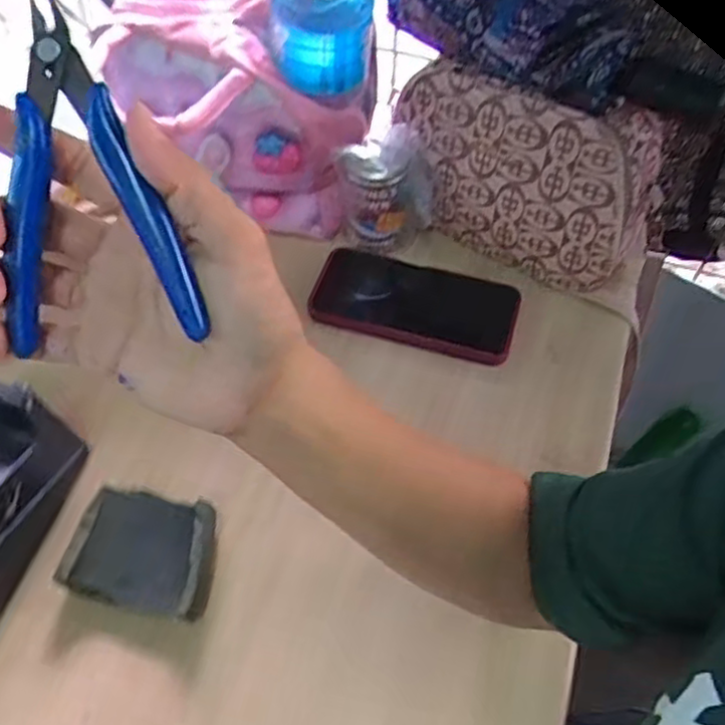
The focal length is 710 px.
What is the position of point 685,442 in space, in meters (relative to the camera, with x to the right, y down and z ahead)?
(0.383, 0.095, 0.843)

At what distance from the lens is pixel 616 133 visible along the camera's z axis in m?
0.54

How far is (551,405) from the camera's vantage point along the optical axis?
0.58 meters

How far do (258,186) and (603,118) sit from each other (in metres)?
0.28

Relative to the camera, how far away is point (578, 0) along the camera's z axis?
0.52 metres

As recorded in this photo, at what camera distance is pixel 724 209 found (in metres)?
0.70

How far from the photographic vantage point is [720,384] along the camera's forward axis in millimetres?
810

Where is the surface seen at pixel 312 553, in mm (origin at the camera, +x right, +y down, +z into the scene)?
(-31, 120, 446)

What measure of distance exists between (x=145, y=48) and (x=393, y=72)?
0.28 m

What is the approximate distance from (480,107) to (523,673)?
412 millimetres

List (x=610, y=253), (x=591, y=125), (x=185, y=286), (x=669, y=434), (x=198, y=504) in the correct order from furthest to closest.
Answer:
(x=669, y=434) > (x=610, y=253) > (x=591, y=125) > (x=198, y=504) > (x=185, y=286)

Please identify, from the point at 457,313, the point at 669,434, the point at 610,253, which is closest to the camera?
the point at 610,253

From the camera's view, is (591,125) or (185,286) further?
(591,125)

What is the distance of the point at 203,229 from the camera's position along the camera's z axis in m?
0.25

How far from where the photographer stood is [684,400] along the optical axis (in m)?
0.83

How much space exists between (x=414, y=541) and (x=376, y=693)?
0.16 meters

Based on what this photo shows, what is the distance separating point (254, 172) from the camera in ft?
1.93

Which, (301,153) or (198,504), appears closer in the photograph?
(198,504)

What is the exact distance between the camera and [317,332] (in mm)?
577

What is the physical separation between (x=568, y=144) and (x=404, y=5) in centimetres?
18.1

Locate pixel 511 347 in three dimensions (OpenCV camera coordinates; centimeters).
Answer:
(12.3, -1.2, 58.7)

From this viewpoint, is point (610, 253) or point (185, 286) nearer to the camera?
point (185, 286)

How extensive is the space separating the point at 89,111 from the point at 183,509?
292 millimetres
